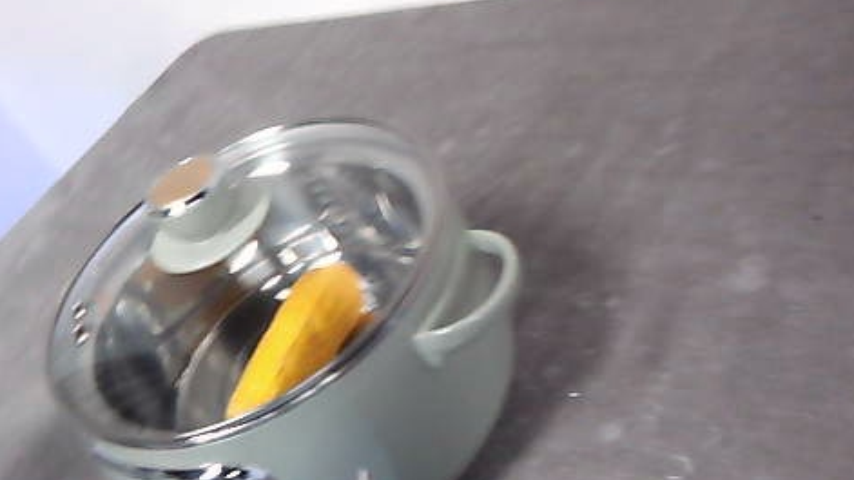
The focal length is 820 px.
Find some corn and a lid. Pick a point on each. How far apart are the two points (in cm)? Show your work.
Corn: pixel (314, 323), depth: about 47.0 cm
Lid: pixel (169, 310), depth: about 51.1 cm
Difference in the image plane: about 9.3 cm
Depth difference = 51.1 - 47.0 = 4.1 cm
Total distance = sqrt(difference in the image plane^2 + depth difference^2) = sqrt(9.3^2 + 4.1^2) = 10.2 cm
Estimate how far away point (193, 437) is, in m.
0.37
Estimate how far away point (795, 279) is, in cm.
44.7
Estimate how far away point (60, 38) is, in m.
1.22
